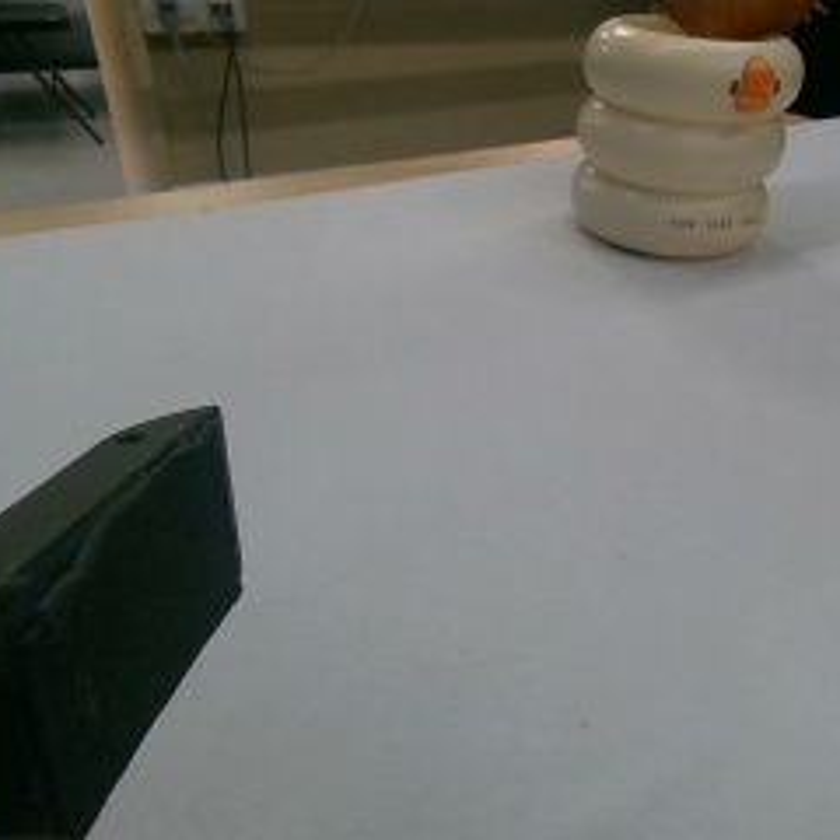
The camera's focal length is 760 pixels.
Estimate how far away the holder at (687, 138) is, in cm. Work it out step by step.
Real size: about 9.7 cm
Edge pixels: (579, 121), (779, 157)
Size in the image = sqrt((779 - 579)^2 + (157 - 121)^2) = 203 px
Distance from the camera = focal length * real size / size in the image = 760 * 9.7 / 203 = 36.3 cm
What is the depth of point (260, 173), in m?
1.529
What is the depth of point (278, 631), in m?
0.182
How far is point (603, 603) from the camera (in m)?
0.194
